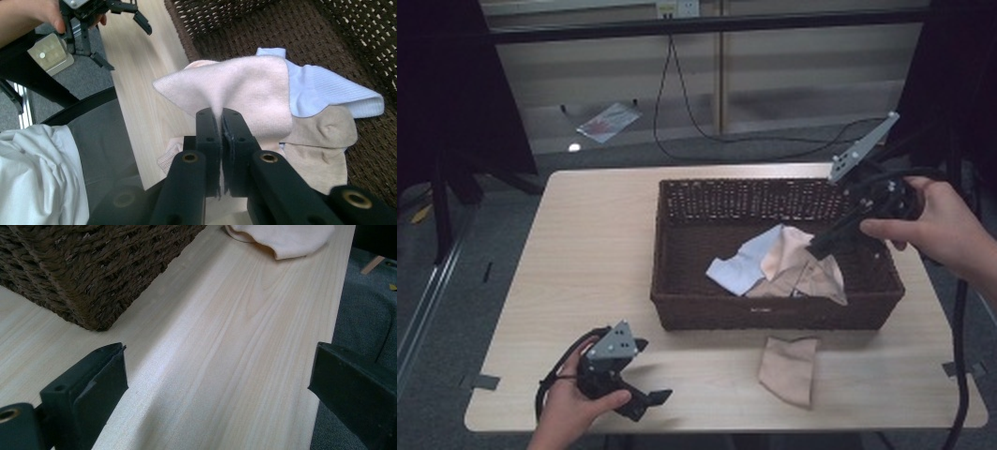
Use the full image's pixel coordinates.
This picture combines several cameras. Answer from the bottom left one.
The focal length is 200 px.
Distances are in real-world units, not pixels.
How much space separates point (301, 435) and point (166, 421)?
8.9cm

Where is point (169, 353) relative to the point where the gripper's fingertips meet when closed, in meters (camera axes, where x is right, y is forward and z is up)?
(-0.031, 0.039, -0.005)

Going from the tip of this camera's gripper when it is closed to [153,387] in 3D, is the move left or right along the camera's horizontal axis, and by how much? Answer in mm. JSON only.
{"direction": "left", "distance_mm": 41}

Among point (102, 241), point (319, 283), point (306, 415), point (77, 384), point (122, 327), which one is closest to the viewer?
point (77, 384)

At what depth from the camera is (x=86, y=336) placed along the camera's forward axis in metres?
0.15

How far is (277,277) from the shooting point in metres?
0.20

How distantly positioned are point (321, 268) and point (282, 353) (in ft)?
0.41

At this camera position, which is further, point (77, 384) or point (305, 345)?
point (305, 345)

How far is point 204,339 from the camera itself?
0.529 ft

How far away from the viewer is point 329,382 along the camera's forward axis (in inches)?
2.95

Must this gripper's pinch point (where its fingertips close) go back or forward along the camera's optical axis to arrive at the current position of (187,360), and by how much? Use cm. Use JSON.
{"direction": "forward", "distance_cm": 3.7}

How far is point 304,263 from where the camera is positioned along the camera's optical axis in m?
0.22

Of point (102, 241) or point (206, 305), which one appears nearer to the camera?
point (102, 241)

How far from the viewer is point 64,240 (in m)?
0.10

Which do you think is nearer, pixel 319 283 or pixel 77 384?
pixel 77 384

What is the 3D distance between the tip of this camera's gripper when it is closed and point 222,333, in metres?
0.05

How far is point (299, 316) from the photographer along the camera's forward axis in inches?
7.15

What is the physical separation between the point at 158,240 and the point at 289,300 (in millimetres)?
128

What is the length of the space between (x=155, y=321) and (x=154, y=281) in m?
0.04

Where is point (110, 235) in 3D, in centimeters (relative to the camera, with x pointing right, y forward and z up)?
(-5.3, 12.0, 6.1)

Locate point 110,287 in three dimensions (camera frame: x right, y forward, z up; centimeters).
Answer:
(-6.1, 14.0, 3.5)

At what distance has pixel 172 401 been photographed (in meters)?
0.14

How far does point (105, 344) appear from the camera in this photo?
0.494ft

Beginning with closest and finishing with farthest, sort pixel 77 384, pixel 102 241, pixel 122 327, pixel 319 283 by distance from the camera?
pixel 77 384, pixel 102 241, pixel 122 327, pixel 319 283

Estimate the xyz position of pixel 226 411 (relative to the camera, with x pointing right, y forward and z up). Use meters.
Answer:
(0.018, 0.136, -0.049)

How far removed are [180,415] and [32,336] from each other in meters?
0.12

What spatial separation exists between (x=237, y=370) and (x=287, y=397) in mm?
40
